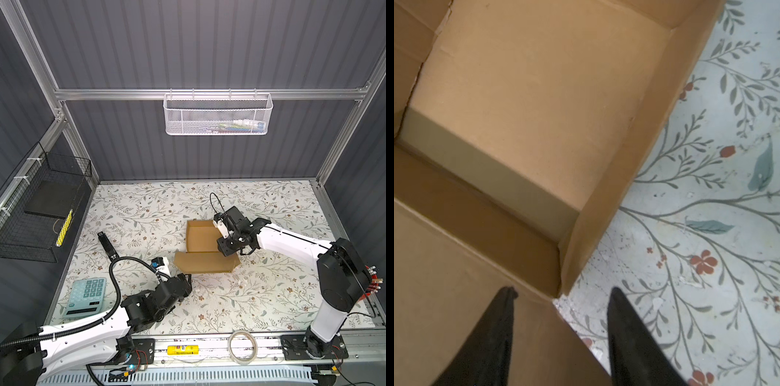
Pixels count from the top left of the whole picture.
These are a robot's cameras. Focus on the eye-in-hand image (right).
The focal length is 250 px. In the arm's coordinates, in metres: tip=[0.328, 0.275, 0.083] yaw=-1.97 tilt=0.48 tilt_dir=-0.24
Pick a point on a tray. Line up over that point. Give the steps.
Tray: pixel (537, 90)
Spot straight below the gripper: (565, 247)
Error right in the image ≈ -0.019 m
Error up in the image ≈ 0.094 m
Image right, in the arm's axes = (cos(yaw), sin(yaw)) = (cos(-1.97), sin(-1.97)) = (-0.389, -0.921)
Image up, in the arm's axes = (-sin(yaw), cos(yaw)) = (0.921, -0.389)
Move = error right · image right + error up · image up = -0.019 · (-0.389, -0.921) + 0.094 · (0.921, -0.389) = (0.094, -0.019) m
New position = tip + move = (0.328, 0.275) + (0.094, -0.019) = (0.422, 0.256) m
Length of the move = √(0.094² + (-0.019)²) = 0.096 m
Lined up before moving (within 0.02 m)? 0.096 ≥ 0.02, so no
